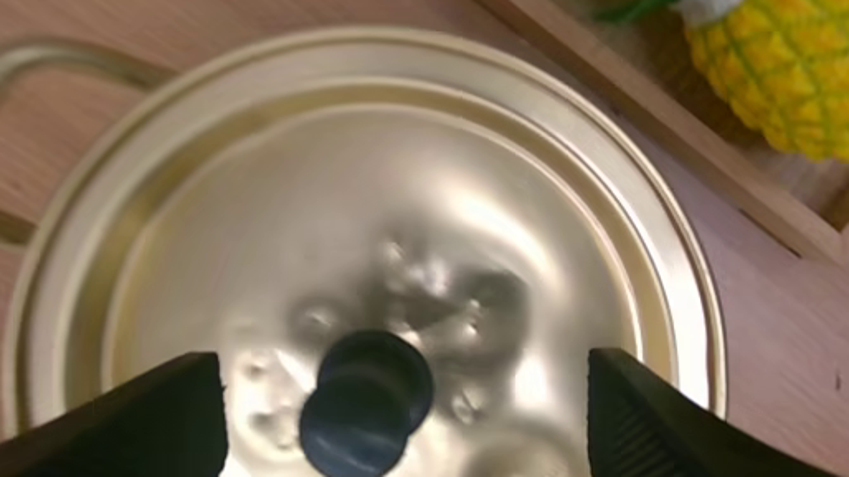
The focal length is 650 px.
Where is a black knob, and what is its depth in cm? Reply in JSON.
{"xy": [364, 406], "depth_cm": 12.4}
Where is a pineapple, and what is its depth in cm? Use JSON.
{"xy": [825, 35], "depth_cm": 16.0}
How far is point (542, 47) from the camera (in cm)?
21.2
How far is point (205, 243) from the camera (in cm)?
15.4
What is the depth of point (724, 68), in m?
0.180
